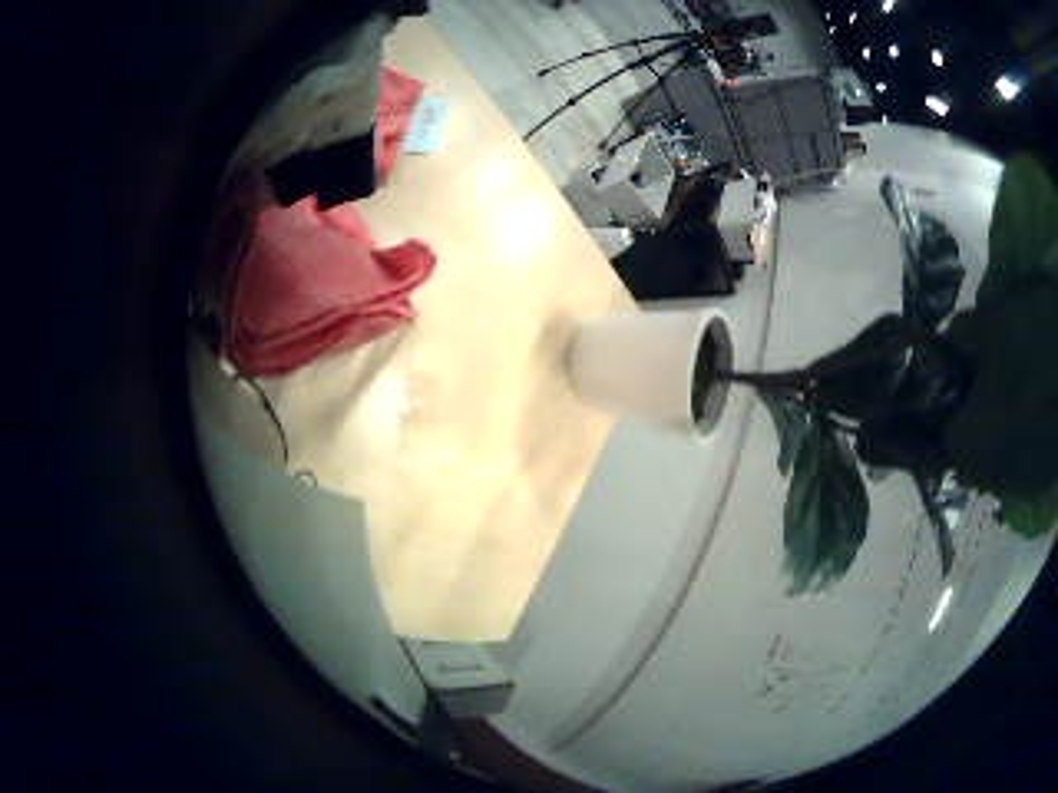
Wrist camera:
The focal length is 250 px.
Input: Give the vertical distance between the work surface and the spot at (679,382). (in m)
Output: 0.199 m
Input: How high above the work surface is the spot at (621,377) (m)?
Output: 0.118 m
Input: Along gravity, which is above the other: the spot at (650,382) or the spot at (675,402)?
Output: the spot at (675,402)
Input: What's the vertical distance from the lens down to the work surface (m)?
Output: 0.323 m
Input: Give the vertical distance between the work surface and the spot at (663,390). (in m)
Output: 0.180 m
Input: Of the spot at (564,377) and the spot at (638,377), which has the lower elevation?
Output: the spot at (564,377)
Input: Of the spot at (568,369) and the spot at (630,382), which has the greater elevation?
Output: the spot at (630,382)
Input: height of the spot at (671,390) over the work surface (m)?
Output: 0.190 m
